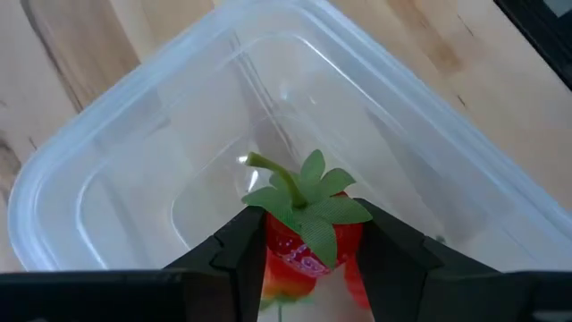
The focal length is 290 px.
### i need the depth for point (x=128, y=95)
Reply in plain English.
I'd say 15.2 cm.

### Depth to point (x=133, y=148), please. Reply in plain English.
Approximately 14.6 cm.

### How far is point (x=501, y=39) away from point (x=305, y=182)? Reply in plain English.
It's about 14.2 cm.

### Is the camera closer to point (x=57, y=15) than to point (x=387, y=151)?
no

